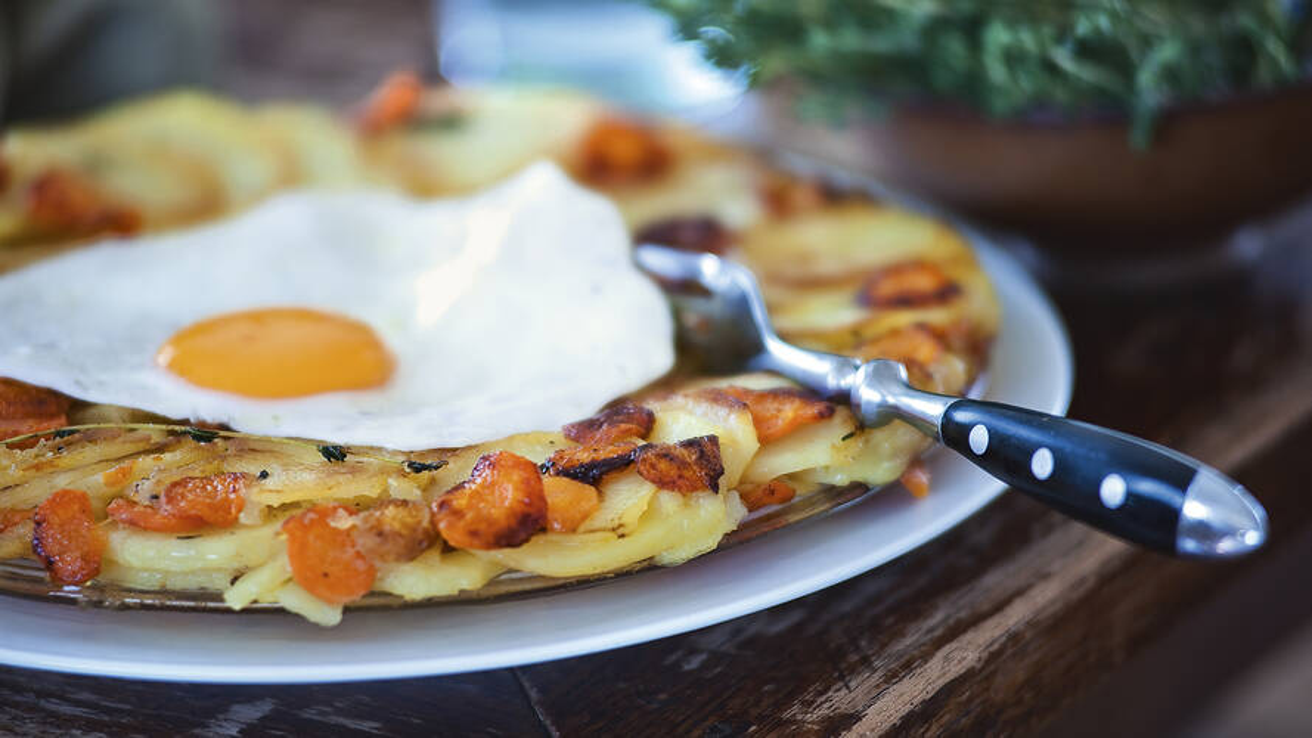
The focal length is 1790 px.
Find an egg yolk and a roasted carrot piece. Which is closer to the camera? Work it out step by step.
Egg yolk: at (279, 354), depth ≈ 41.1 cm
Roasted carrot piece: at (188, 505), depth ≈ 35.1 cm
Compare the depths: 35.1 < 41.1
Closer to the camera: roasted carrot piece
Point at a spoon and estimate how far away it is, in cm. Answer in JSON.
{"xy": [976, 427], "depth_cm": 35.3}
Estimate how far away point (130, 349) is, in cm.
42.0
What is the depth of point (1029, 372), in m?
0.44
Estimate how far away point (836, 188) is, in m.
0.52
